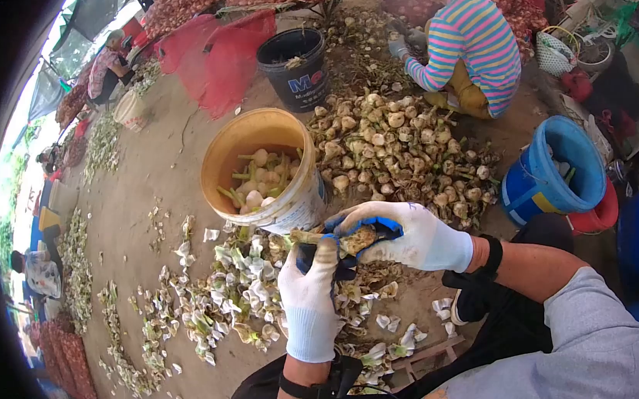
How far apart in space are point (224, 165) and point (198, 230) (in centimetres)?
48.8

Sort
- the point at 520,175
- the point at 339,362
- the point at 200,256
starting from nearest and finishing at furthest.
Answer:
the point at 339,362, the point at 520,175, the point at 200,256

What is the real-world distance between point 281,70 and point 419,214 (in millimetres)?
805

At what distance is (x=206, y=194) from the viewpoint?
1.957 ft

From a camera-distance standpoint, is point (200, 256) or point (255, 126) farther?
point (200, 256)

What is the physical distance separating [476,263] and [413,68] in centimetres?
86.8

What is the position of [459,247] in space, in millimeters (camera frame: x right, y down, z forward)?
(164, 57, 242)

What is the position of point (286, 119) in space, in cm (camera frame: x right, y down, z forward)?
(-9.9, -22.6, 65.0)

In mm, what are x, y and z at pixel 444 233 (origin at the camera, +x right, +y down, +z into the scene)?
(145, 39, 249)

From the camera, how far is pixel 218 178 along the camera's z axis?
2.243ft

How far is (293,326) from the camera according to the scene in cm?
24.4

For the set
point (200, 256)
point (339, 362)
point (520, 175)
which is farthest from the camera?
point (200, 256)

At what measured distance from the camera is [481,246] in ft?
0.786

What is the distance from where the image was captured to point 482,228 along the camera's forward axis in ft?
2.355

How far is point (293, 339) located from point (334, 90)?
107.9 cm

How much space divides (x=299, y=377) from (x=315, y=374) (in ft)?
0.066

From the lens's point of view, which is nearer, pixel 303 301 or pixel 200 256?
pixel 303 301

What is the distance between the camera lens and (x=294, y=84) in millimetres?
890

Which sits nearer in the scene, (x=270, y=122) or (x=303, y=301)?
(x=303, y=301)

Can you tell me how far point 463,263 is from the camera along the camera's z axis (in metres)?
0.242

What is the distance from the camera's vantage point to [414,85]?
3.364 ft

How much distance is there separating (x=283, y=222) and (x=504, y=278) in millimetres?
557

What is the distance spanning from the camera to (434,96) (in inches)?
38.18
